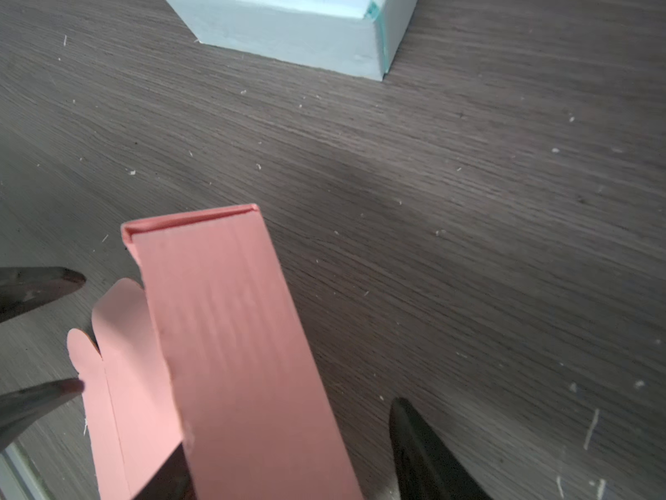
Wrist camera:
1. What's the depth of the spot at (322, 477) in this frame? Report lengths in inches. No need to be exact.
about 3 in
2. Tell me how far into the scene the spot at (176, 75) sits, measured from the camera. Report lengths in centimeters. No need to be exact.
about 21 cm
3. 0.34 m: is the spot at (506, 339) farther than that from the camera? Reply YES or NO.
NO
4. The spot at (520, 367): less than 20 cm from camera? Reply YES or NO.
YES
